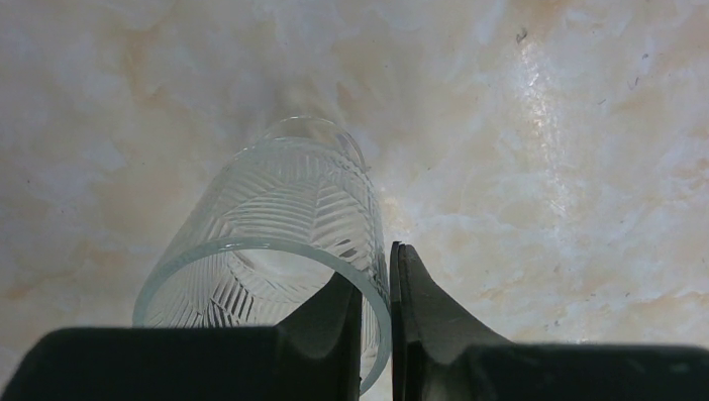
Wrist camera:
dist the spot at [293, 164] to the spot at [639, 164]?
[1] 196 mm
[2] 103 mm
-> 1
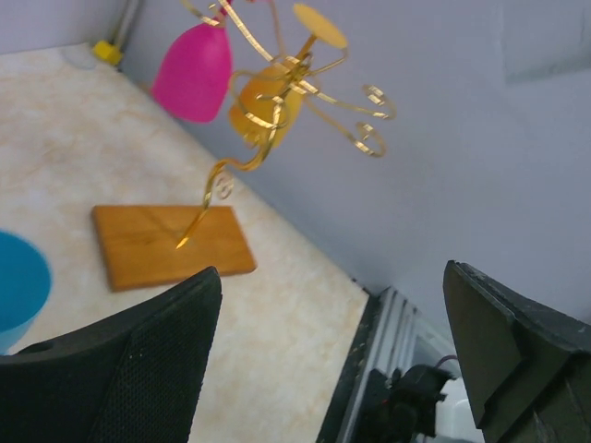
dist the spot at [163, 140] to the spot at [312, 38]?
[1] 166 mm
[2] 35 mm
[3] 77 mm
[4] 360 mm
-> 4
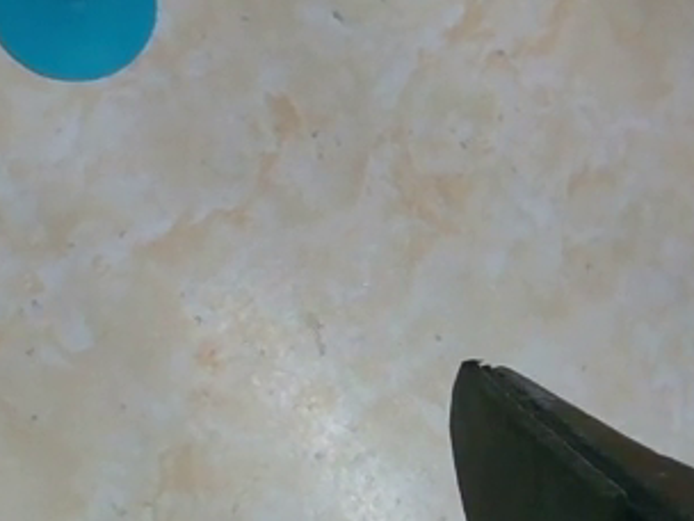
dist the spot at [498, 403] to the spot at [204, 362]?
[1] 531 mm
[2] 282 mm
-> 2
